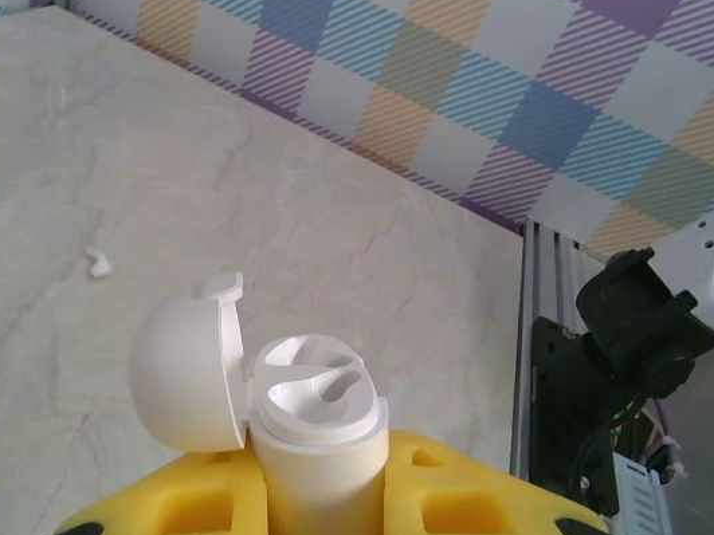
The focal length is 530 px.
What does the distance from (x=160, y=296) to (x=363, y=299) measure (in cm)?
17.9

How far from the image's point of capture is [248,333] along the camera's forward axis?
406mm

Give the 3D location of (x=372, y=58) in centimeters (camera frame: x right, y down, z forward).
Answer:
(1.9, -26.9, 67.7)

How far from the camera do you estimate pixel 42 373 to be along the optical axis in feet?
1.04

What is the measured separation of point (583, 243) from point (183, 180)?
53.3 cm

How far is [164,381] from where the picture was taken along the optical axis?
6.6cm

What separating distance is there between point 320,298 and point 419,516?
404 mm

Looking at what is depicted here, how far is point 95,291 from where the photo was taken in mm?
378

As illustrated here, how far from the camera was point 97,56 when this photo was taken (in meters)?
0.63

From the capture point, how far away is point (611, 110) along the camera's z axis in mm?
640

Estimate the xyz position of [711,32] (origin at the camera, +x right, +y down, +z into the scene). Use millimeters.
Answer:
(374, -248, 575)

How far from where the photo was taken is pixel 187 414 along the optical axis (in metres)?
0.07

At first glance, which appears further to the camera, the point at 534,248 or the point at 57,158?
the point at 534,248

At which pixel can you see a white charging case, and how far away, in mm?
(316,441), 70 mm

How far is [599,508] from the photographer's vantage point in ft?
1.32

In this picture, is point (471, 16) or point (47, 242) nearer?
point (47, 242)

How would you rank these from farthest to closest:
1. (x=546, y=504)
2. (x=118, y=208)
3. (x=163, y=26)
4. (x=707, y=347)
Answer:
(x=163, y=26) → (x=118, y=208) → (x=707, y=347) → (x=546, y=504)
